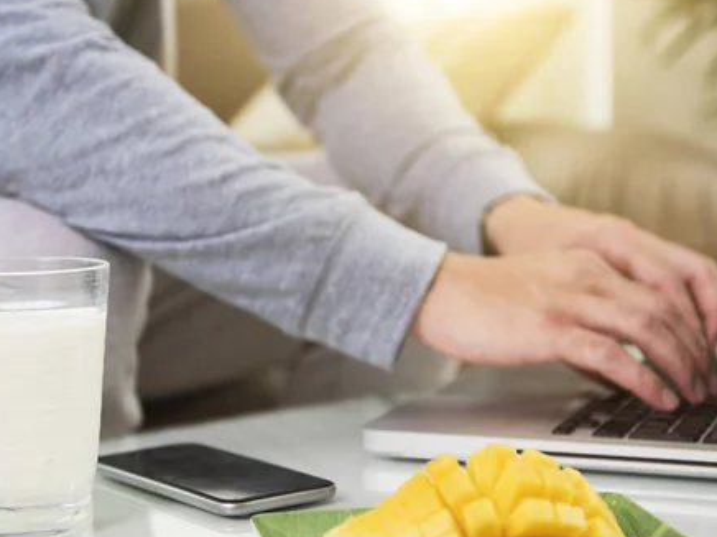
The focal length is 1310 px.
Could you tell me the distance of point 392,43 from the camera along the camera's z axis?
122 centimetres

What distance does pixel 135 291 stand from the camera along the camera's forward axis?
3.10ft

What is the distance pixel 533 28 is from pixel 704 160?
0.39m

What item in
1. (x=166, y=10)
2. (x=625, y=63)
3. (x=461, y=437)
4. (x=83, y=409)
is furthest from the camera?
(x=625, y=63)

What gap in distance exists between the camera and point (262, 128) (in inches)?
77.9

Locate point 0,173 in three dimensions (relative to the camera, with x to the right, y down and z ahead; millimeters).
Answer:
(-245, -65, 897)

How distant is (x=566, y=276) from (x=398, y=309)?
0.11 m

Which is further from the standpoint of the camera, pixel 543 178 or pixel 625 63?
pixel 625 63

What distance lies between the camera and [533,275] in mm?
846

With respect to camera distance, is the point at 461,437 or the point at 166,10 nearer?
the point at 461,437

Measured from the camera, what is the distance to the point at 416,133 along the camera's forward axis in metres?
1.18

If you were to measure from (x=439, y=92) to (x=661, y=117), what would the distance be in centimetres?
201

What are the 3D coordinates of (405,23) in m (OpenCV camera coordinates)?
(0.08, -0.43, 2.33)

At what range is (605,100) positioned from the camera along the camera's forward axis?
3.01 meters

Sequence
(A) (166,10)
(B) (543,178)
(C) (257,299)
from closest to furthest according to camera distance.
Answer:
1. (C) (257,299)
2. (A) (166,10)
3. (B) (543,178)

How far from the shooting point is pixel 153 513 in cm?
67

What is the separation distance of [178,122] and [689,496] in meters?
0.41

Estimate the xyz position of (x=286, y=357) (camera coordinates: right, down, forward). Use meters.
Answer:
(-0.07, 0.09, 1.36)

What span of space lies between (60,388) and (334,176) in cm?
80

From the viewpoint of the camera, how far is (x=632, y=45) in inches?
120

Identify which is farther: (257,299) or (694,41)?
(694,41)

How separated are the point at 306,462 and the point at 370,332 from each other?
0.37ft

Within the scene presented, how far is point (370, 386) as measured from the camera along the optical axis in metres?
1.34
